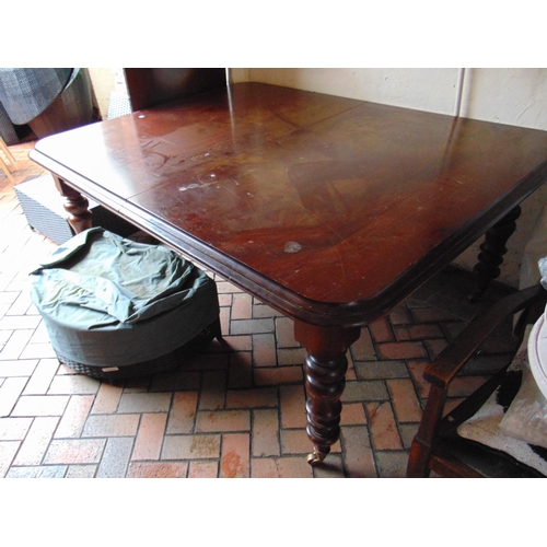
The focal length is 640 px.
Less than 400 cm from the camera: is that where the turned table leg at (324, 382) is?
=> yes
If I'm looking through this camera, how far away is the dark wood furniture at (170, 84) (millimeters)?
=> about 4065 mm
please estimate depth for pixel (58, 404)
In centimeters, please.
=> about 350.7 cm
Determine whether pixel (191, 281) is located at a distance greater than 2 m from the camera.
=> yes
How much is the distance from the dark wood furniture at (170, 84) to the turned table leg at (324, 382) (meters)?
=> about 2.362 m
